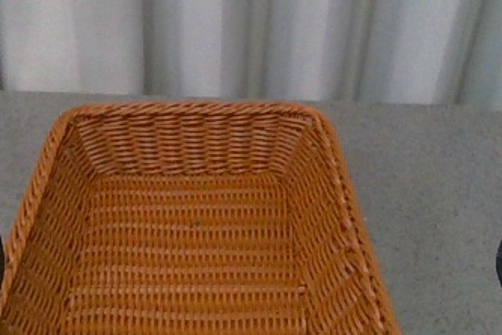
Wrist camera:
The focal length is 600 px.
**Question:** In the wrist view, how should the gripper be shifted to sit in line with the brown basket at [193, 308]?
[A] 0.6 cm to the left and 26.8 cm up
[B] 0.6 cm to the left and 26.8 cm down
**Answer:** B

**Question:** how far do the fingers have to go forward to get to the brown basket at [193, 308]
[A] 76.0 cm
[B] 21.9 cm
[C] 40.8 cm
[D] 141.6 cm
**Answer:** B

